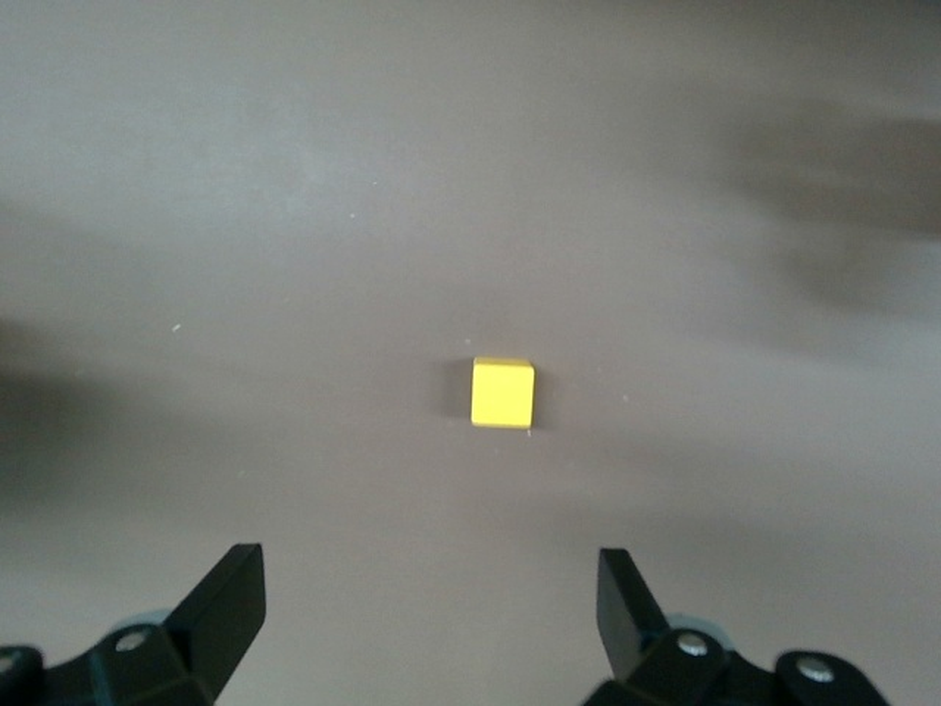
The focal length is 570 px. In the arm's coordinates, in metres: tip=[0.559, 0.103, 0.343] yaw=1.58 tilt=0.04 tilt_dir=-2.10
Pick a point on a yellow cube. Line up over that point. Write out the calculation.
Yellow cube: at (505, 381)
Where the gripper would land: (471, 393)
Offset right in the image: about 0.027 m
Offset up in the image: about 0.010 m
Image right, in the arm's axes = (cos(yaw), sin(yaw)) = (cos(1.58), sin(1.58)) = (-0.009, 1.000)
Image up, in the arm's axes = (-sin(yaw), cos(yaw)) = (-1.000, -0.009)
Move = offset right * image right + offset up * image up = 0.027 * (-0.009, 1.000) + 0.010 * (-1.000, -0.009) = (-0.010, 0.027) m
Goal = tip + move = (0.559, 0.103) + (-0.010, 0.027) = (0.549, 0.130) m
Length of the move = sqrt((-0.010)^2 + 0.027^2) = 0.029 m
Lined up before moving (within 0.02 m)? 0.029 >= 0.02, so no
